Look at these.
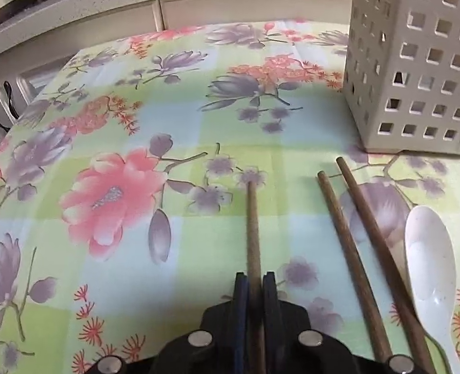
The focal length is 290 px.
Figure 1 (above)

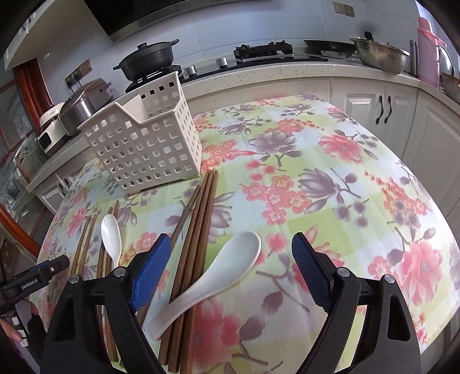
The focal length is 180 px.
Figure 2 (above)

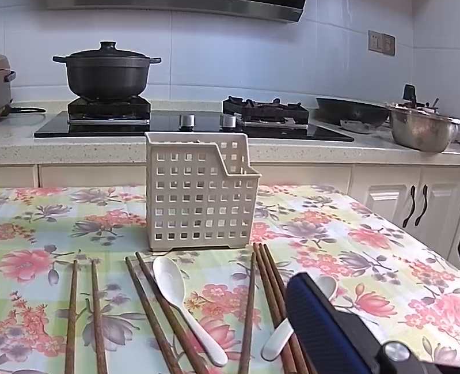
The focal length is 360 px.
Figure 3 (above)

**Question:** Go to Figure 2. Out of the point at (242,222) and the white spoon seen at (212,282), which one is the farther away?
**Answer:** point at (242,222)

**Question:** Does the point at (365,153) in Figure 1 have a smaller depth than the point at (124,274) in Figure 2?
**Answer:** No.

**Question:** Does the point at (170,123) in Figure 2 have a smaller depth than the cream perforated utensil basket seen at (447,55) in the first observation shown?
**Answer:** No.

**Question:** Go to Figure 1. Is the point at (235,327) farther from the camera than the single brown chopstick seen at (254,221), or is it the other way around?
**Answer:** single brown chopstick seen at (254,221)

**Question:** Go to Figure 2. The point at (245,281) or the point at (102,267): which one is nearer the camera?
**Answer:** point at (245,281)

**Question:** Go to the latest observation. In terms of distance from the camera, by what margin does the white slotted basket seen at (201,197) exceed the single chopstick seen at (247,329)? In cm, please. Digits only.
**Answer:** 12.7

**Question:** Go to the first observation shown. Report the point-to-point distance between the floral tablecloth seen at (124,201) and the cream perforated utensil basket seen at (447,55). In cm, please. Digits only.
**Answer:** 20.6

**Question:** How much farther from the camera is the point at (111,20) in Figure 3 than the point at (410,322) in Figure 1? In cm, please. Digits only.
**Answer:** 99.5

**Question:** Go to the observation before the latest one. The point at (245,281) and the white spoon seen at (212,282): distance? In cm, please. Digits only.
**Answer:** 2.9

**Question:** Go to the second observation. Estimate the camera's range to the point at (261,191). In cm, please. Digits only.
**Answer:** 21.4

